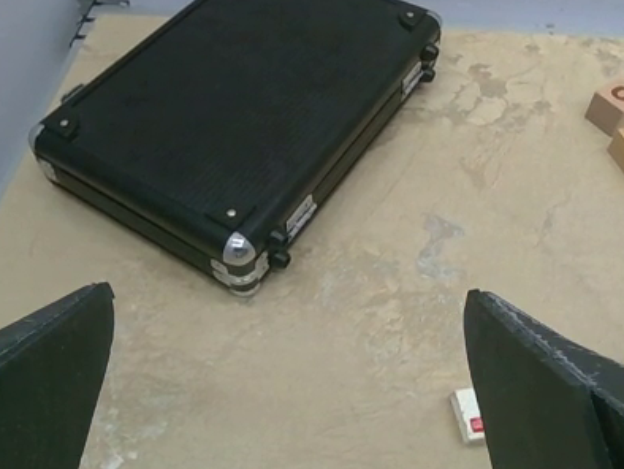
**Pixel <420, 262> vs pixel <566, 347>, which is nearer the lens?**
pixel <566, 347>

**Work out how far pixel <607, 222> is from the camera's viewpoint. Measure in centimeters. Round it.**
46

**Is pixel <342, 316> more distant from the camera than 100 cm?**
No

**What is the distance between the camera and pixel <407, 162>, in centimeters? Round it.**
51

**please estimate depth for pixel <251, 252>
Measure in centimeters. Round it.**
39

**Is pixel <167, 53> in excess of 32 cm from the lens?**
Yes

